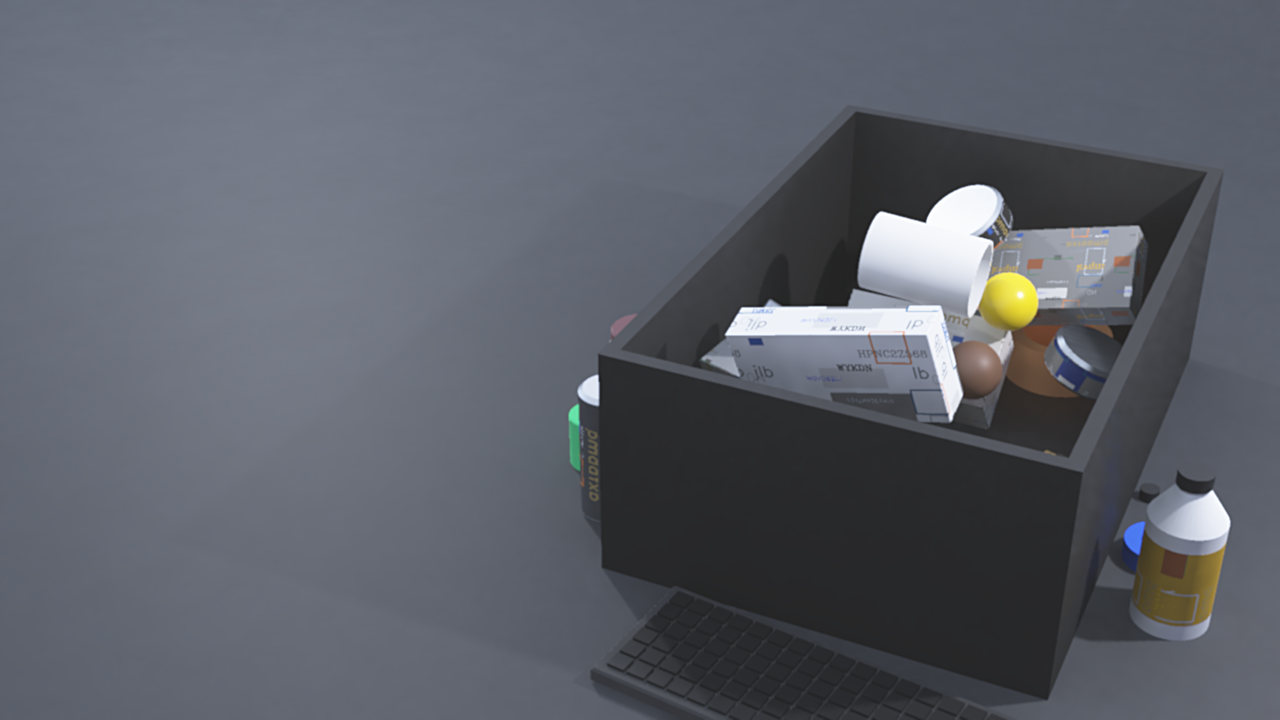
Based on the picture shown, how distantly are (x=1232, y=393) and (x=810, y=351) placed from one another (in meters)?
0.59

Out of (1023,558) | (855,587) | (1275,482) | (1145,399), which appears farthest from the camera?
(1275,482)

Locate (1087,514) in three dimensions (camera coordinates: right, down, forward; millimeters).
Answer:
(349, 120, 1333)

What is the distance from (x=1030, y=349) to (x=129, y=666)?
3.034 ft

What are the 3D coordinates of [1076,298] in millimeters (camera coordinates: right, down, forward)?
(429, -60, 1681)

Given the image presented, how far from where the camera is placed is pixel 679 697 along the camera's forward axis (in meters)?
1.35

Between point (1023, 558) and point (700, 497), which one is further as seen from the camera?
point (700, 497)

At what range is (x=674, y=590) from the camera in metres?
1.47

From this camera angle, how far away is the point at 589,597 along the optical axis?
1481 mm

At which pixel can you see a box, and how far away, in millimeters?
(853, 356), 1395 millimeters

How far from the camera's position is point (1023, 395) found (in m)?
1.76

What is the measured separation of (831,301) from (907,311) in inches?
21.54

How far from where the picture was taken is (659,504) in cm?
145.2

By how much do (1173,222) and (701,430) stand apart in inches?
25.37

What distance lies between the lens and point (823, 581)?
4.629 feet

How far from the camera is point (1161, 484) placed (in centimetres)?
162.6

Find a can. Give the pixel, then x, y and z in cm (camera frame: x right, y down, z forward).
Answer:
(1082, 359), at (42.8, 0.0, 165.4)

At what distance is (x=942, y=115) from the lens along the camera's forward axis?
2416 millimetres

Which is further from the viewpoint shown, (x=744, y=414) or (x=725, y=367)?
(x=725, y=367)
